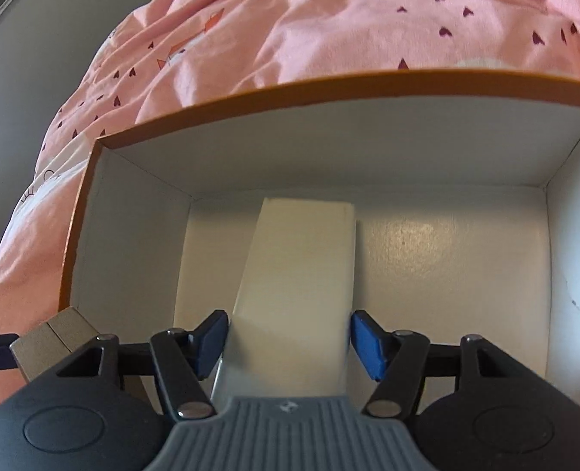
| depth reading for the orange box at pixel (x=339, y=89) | 12.7 cm |
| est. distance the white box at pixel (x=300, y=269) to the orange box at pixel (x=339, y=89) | 8.4 cm |
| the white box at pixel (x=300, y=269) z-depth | 15.1 cm |
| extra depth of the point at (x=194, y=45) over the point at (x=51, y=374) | 23.7 cm |
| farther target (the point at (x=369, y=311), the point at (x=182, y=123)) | The point at (x=369, y=311) |
